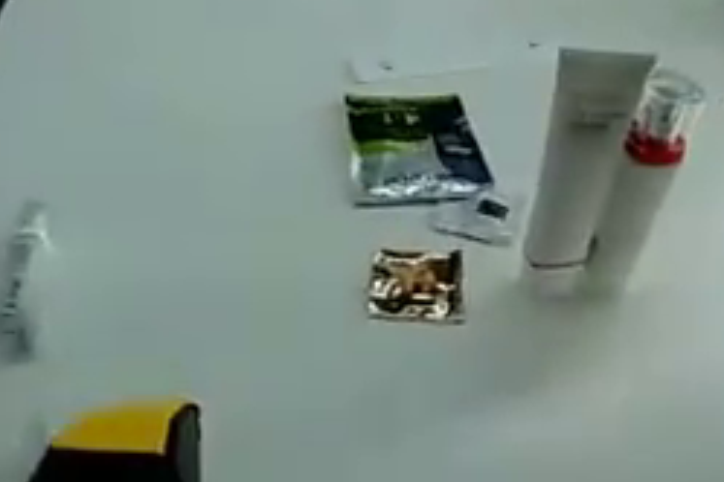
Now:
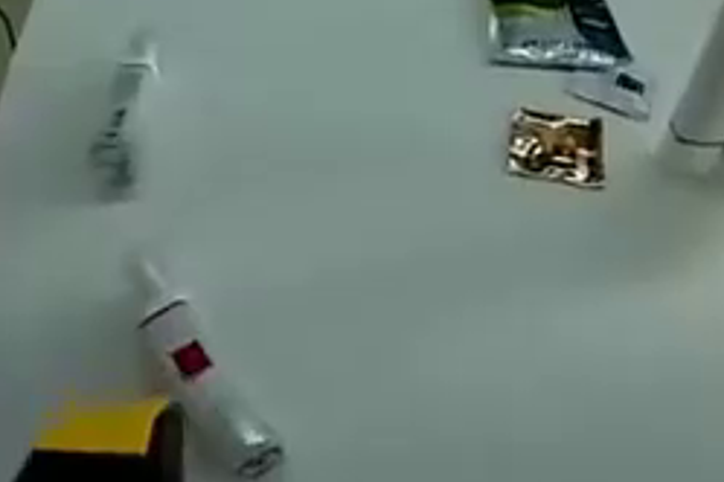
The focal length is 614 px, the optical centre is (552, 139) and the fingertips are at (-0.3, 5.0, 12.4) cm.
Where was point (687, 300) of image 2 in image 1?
[551, 421]
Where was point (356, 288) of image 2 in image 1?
[233, 439]
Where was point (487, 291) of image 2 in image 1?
[353, 433]
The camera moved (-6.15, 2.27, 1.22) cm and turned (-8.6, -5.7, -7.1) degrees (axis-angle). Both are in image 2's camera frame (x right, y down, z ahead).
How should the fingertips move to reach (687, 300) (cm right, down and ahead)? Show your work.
Match in image 1: (551, 421)
Lens distortion: too large to triangulate
Estimated depth: about 34.7 cm
Right of the camera: about 8.0 cm
Down from the camera: about 9.5 cm
From the fingertips = (right, down, depth) - fingertips = (8.0, 9.5, 34.7) - (-0.3, 5.0, 12.4) = (8.3, 4.5, 22.3) cm
Between the fingers? no
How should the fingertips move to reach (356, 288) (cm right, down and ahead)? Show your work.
Match in image 1: (233, 439)
Lens distortion: too large to triangulate
Estimated depth: about 30.1 cm
Right of the camera: about -10.2 cm
Down from the camera: about 7.8 cm
From the fingertips = (right, down, depth) - fingertips = (-10.2, 7.8, 30.1) - (-0.3, 5.0, 12.4) = (-9.9, 2.8, 17.7) cm
Between the fingers? no
